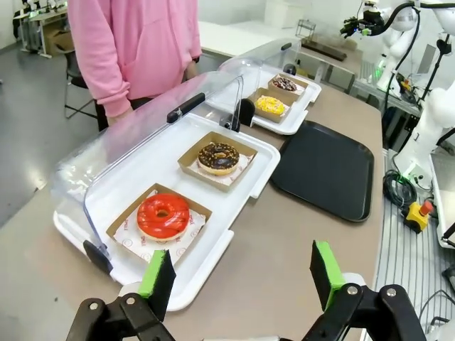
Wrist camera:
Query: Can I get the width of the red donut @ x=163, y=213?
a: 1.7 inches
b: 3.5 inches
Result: b
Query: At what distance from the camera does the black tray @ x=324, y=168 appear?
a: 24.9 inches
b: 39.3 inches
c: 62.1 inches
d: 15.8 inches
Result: a
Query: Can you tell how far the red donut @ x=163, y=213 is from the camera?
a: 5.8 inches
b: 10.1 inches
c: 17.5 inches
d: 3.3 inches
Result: c
